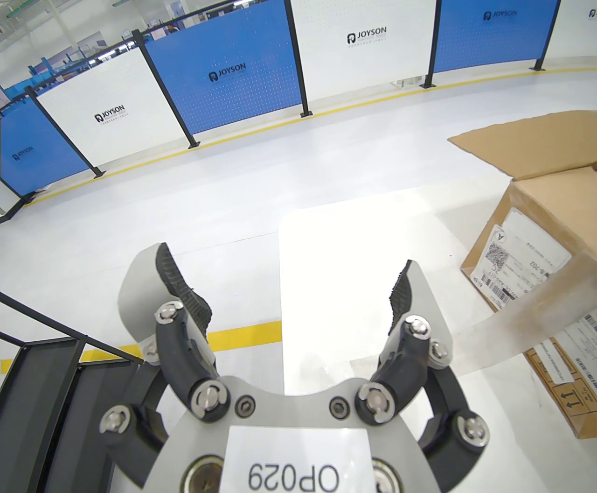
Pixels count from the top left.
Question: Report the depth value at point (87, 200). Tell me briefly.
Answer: Estimated at 2.31 metres.

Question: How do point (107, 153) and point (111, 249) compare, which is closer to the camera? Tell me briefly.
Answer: Closer: point (111, 249)

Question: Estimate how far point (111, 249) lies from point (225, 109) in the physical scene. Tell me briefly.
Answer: 1.87 metres

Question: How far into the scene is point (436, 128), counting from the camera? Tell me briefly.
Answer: Around 1.83 metres.

